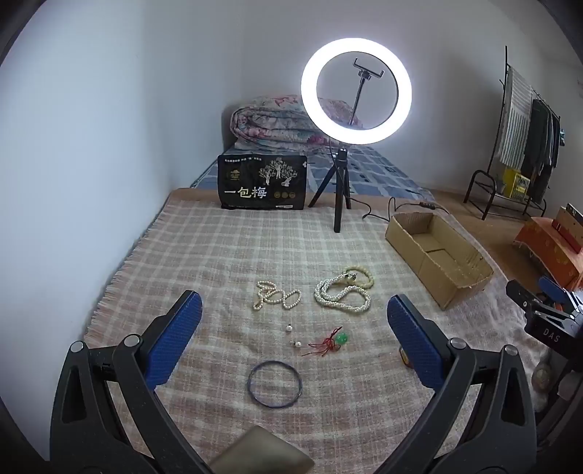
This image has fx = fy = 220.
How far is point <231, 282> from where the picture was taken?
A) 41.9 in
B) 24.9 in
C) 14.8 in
C

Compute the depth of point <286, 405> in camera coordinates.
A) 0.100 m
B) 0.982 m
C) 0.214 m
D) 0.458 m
C

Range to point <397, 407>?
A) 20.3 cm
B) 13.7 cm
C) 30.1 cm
A

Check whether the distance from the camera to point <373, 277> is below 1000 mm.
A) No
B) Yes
B

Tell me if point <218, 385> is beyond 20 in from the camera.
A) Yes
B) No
B

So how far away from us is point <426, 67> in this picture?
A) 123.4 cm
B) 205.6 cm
A

